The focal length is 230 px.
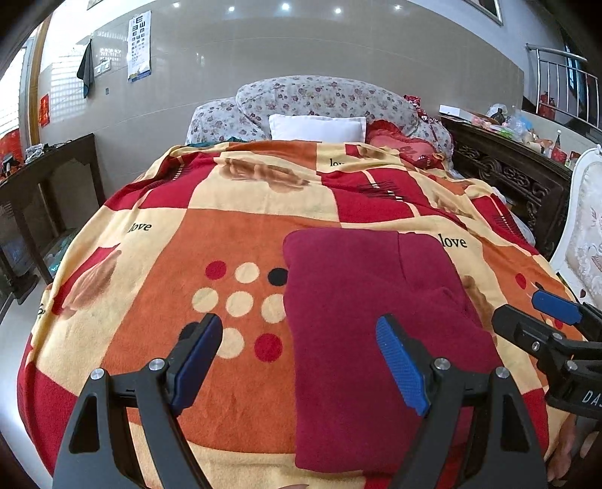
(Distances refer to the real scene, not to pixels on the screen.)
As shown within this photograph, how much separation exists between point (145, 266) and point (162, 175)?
1.136ft

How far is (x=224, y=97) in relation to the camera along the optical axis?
1025mm

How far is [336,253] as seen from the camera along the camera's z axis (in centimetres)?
22.7

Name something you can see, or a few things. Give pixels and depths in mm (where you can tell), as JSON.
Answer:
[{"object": "dark side table", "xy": [48, 169]}, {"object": "carved dark cabinet", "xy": [507, 169]}, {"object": "patterned blanket", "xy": [233, 233], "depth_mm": 337}, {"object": "white pillow", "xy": [317, 127], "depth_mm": 826}, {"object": "red cushion", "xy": [398, 144], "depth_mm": 879}, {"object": "dark red garment", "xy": [376, 293], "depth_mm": 186}]

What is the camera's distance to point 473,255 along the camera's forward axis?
0.307 meters

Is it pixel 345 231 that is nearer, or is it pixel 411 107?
pixel 345 231

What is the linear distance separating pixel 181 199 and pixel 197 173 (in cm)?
10.8

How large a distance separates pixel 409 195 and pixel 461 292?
32.0cm

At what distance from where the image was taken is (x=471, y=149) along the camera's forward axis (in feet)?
3.194

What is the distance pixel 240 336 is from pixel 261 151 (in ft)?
1.649

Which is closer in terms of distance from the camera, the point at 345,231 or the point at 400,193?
the point at 345,231

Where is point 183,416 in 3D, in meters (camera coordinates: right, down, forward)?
(-0.099, 0.139, 0.142)

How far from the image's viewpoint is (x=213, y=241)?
322 millimetres

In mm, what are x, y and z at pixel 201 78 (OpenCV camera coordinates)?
(-556, -988, 939)

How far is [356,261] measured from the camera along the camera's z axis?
0.218 m

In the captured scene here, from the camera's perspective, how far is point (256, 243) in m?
0.331

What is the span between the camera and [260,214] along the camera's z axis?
1.192 feet

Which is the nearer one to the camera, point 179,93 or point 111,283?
point 111,283
